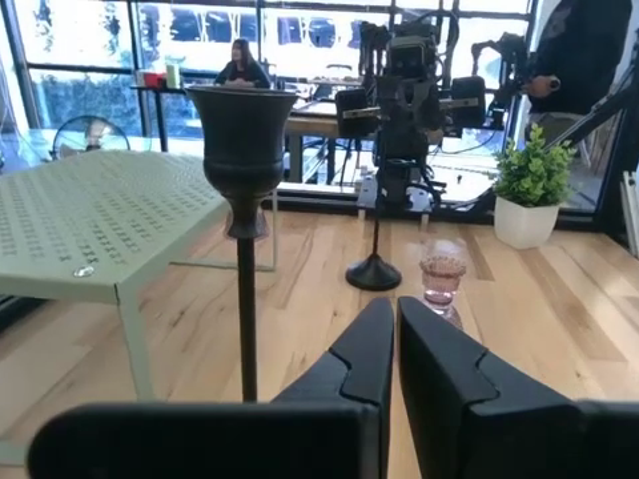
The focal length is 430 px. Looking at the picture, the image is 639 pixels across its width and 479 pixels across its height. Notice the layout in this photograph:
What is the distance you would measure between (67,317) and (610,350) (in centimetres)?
54.1

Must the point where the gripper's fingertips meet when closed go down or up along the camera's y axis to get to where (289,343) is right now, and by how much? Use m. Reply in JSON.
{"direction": "down", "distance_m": 0.079}

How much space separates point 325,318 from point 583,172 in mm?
563

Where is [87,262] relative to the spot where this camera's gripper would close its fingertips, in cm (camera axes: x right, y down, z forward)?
(-14.8, -0.7, 14.3)

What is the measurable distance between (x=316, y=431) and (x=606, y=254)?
0.741 metres

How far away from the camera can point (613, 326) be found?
441mm

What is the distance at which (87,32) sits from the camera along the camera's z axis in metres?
4.118

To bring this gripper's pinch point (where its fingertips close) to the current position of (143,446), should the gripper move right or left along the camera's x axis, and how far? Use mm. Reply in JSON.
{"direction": "left", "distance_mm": 35}

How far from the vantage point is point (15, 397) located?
13.62 inches

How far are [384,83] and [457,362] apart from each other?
0.531m

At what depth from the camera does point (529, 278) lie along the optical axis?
1.791 feet

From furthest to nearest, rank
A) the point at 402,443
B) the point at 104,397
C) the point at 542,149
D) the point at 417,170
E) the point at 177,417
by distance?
the point at 417,170 > the point at 542,149 > the point at 104,397 > the point at 402,443 > the point at 177,417

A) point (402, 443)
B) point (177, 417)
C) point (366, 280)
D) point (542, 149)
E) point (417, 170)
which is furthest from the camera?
point (417, 170)

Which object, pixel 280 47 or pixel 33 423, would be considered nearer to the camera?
pixel 33 423

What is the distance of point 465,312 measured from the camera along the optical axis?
1.539 feet

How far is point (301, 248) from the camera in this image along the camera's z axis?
628 mm

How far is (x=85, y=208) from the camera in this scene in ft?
1.097

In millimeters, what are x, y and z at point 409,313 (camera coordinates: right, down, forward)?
(20, 16, 92)

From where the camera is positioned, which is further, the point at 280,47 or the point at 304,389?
the point at 280,47

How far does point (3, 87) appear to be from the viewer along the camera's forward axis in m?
4.289

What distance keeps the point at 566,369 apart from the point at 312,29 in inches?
153.56

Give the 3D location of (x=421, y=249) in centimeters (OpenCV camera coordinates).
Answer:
(15.2, 1.5, 63.2)

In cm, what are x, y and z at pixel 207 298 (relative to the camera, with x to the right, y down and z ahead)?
(-12.4, 6.6, 49.1)

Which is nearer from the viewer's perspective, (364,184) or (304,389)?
(304,389)

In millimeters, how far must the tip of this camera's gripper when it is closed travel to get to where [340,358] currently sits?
40

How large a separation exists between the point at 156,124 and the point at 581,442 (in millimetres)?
4786

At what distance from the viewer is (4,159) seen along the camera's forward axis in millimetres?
3855
